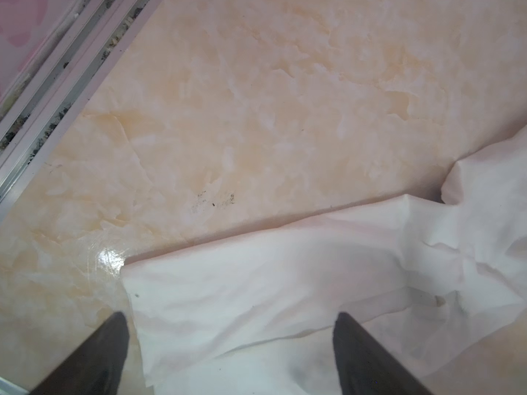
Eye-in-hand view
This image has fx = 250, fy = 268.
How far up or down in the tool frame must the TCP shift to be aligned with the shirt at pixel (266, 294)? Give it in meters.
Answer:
down 0.148 m
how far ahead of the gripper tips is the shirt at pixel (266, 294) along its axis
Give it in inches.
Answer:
approximately 5.7 in
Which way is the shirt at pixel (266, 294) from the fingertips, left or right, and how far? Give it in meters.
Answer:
right 0.045 m
